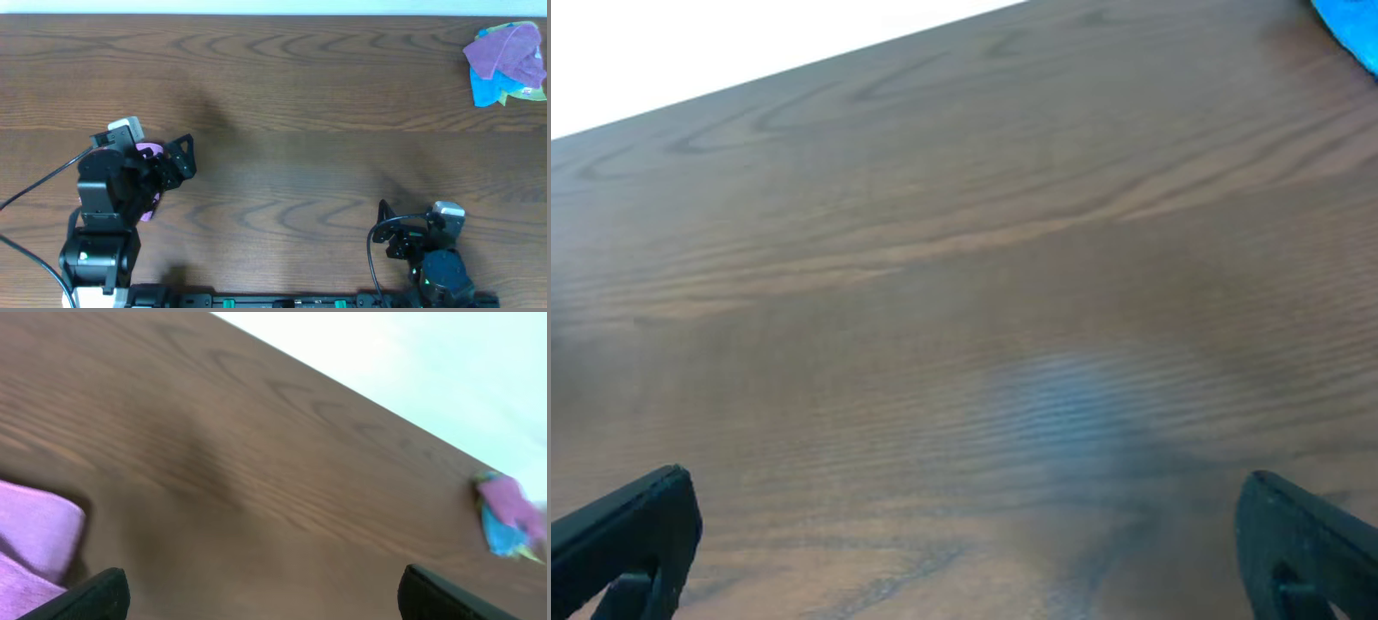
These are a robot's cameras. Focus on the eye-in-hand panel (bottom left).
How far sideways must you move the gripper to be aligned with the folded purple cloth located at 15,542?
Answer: 0.177 meters to the left
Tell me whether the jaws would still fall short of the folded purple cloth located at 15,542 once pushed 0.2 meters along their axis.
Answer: no
